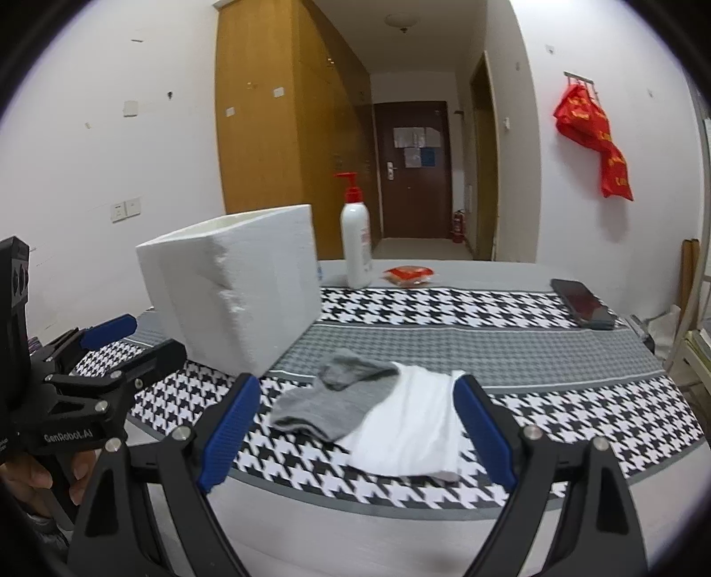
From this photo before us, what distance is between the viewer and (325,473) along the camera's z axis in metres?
0.173

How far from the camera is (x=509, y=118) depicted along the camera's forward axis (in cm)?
122.2

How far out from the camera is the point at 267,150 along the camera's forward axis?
1.350 metres

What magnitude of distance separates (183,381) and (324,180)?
1.715 m

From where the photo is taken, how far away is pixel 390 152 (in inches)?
134.00

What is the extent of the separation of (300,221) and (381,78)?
4.056m

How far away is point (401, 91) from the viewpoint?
2.936m

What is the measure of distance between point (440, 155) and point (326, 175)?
233.8 cm

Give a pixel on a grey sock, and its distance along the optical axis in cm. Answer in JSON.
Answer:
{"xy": [329, 400], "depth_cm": 23.2}

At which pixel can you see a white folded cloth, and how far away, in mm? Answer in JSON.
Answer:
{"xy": [409, 426], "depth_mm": 204}

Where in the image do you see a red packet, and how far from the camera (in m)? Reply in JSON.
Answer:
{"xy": [409, 275], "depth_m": 0.455}

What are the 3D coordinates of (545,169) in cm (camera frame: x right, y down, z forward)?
(91.1, -63.9, 95.6)

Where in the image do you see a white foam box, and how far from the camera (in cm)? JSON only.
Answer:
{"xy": [236, 289], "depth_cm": 23.1}

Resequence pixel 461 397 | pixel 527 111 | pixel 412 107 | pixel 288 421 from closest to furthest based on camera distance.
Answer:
pixel 461 397
pixel 288 421
pixel 527 111
pixel 412 107

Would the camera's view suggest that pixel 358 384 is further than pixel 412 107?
No

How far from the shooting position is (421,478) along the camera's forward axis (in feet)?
0.527

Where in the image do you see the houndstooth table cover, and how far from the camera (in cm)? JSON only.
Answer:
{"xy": [533, 342], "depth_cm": 28.4}

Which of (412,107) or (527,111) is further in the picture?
(412,107)

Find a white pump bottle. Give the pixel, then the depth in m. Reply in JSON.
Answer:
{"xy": [356, 240], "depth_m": 0.435}

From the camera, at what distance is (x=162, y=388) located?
10.23 inches

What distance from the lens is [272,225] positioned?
0.271m

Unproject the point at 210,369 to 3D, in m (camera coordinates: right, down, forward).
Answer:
(-0.179, 0.083, 0.294)

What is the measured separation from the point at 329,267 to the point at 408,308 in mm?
249
